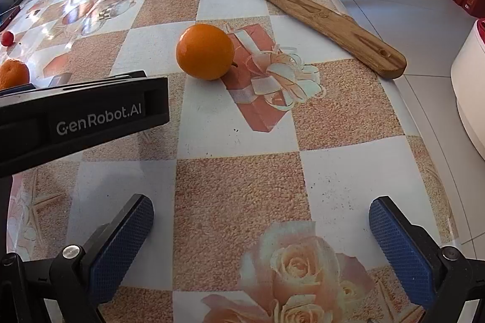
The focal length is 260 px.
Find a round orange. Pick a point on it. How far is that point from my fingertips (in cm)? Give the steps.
Where the fingertips would meet: pixel (262, 194), depth ≈ 12.9 cm
Round orange: pixel (204, 51), depth ≈ 13.8 cm
Ahead = object depth - fingertip depth = 13.8 - 12.9 = 0.9 cm
Right of the fingertips ≈ -3.2 cm
Down from the fingertips ≈ -7.7 cm
Total distance = sqrt(ahead^2 + right^2 + down^2) = sqrt(0.9^2 + (-3.2)^2 + (-7.7)^2) = 8.4 cm
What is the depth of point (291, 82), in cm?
16.0
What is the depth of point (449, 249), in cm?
6.1
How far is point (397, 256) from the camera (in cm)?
7.6
